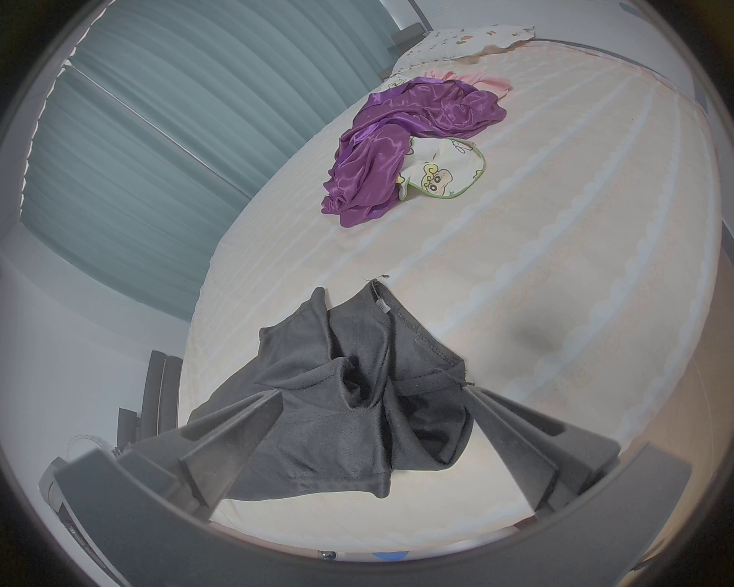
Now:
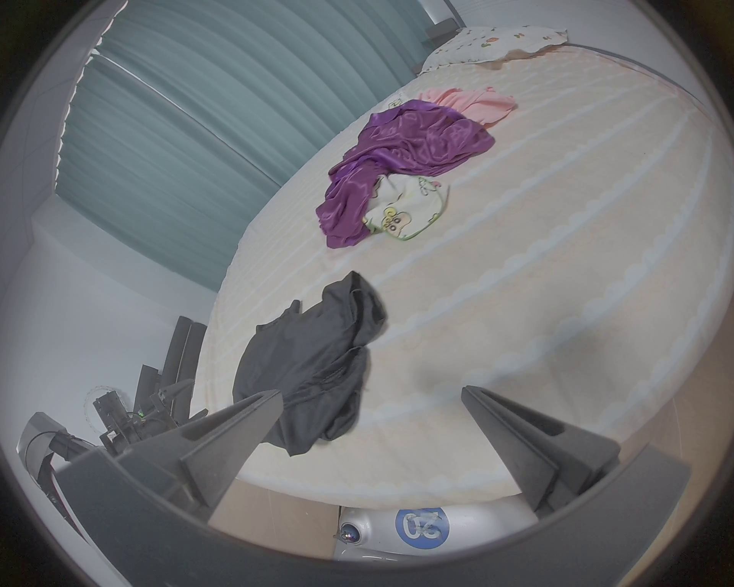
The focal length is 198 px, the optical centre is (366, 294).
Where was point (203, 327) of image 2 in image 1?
[179, 360]
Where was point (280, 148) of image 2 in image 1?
[249, 159]
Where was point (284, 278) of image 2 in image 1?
[283, 276]
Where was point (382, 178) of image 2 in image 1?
[411, 137]
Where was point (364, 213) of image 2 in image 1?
[399, 171]
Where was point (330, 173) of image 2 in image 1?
[342, 141]
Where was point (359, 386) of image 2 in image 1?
[462, 375]
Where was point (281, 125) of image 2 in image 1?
[250, 135]
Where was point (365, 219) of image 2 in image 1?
[401, 178]
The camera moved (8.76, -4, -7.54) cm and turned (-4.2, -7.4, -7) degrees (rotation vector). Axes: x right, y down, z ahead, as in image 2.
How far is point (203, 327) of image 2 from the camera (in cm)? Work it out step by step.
Match in image 1: (179, 360)
Lens distortion: too large to triangulate
Estimated depth ≈ 183.8 cm
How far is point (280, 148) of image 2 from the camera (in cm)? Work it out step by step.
Match in image 1: (249, 159)
Lens distortion: too large to triangulate
Estimated depth ≈ 120.1 cm
